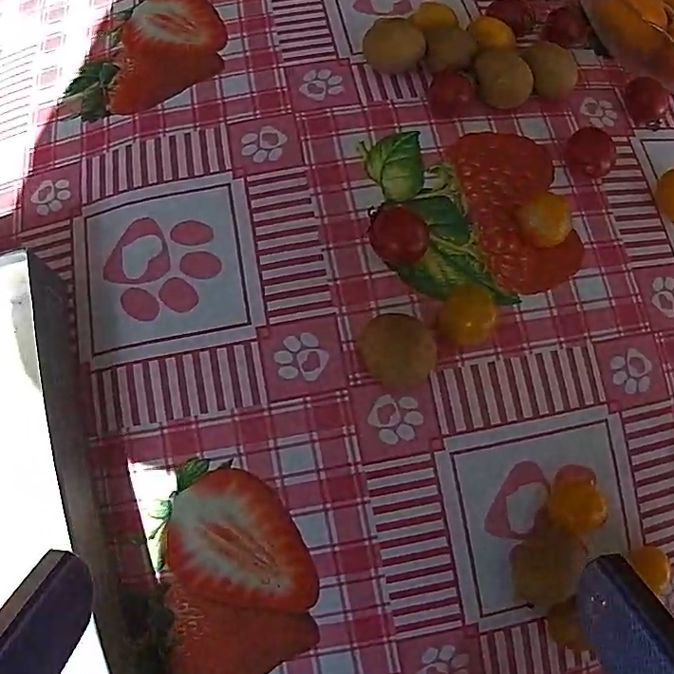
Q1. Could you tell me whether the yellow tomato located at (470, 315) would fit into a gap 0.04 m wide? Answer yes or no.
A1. yes

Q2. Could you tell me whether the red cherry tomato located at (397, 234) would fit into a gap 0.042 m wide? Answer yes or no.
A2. yes

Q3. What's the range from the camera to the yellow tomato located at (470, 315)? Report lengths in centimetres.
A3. 19.8 cm

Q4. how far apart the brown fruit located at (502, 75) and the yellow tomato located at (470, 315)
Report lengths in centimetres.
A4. 10.9 cm

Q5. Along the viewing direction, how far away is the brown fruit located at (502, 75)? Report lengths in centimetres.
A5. 21.3 cm

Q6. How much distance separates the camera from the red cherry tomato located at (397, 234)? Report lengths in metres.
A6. 0.206 m

